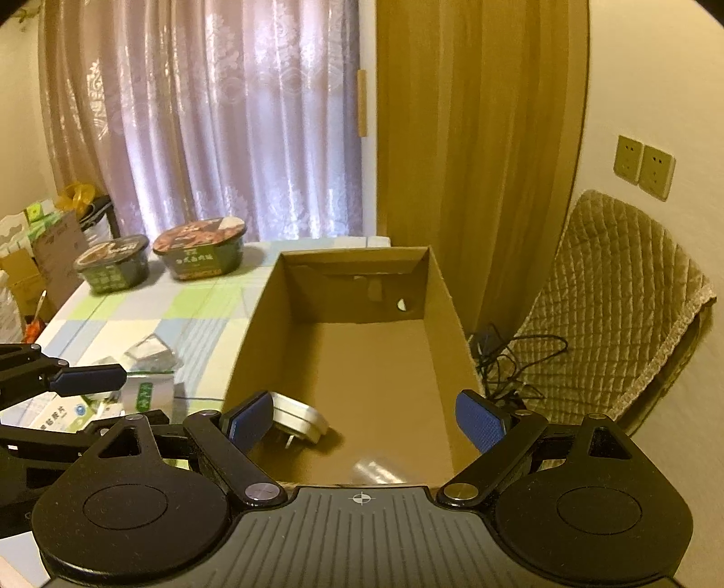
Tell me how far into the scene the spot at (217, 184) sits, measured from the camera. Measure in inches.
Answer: 57.8 in
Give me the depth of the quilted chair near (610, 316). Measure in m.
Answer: 0.522 m
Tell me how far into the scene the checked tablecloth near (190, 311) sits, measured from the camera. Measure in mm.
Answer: 568 mm
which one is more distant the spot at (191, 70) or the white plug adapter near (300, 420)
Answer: the spot at (191, 70)
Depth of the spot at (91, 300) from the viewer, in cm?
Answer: 60.2 cm
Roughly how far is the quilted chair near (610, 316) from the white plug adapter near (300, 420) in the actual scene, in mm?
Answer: 583 mm
